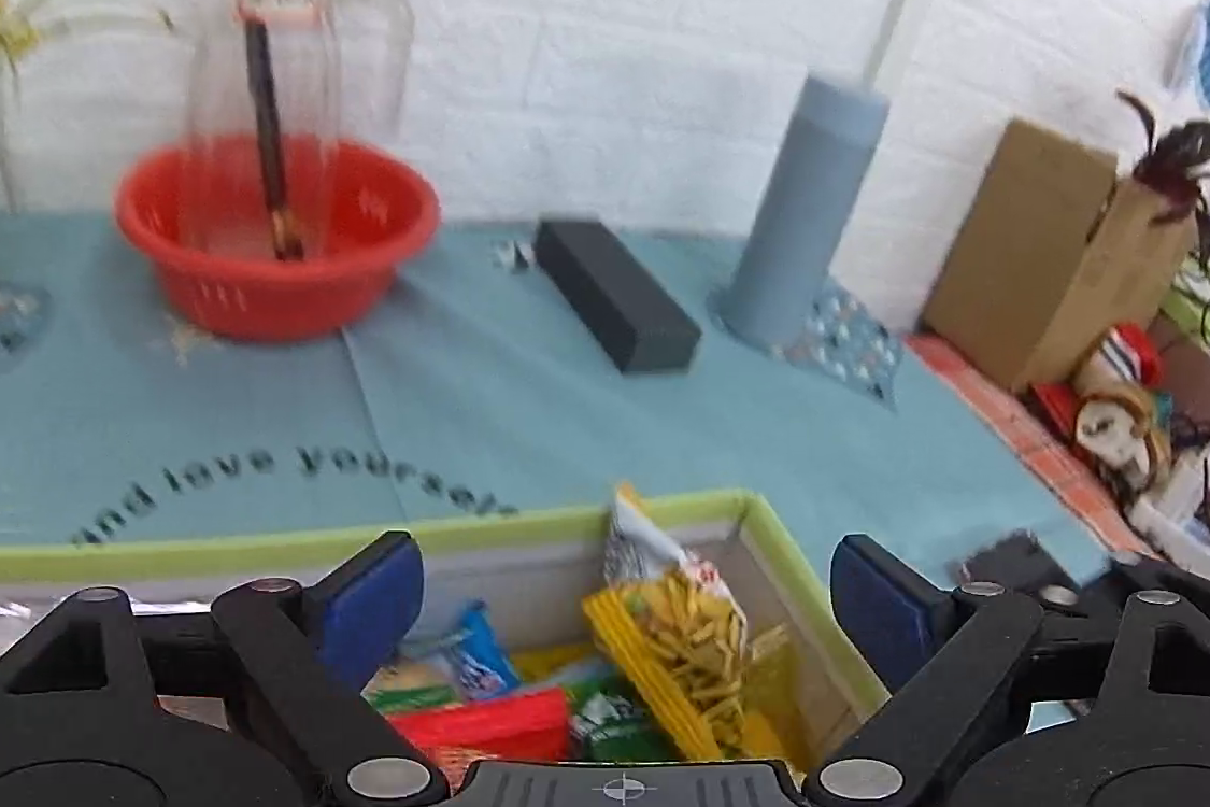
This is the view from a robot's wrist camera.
### Relative to the photo, should the green-rimmed cardboard box seen at (530,568) be pushed down or up so it arrives at the grey cylinder?
(A) up (B) down
A

### Looking at the gripper camera image, is the grey cylinder wider than 3.3 centimetres?
(A) No (B) Yes
B

### Would a person carrying the green-rimmed cardboard box seen at (530,568) over to the grey cylinder have to move it toward the right or the left side of the photo?
(A) right (B) left
A

### The grey cylinder is fixed. To meet it, should the green-rimmed cardboard box seen at (530,568) go farther from the camera or closer to the camera? Select one of those two.
(A) closer (B) farther
B

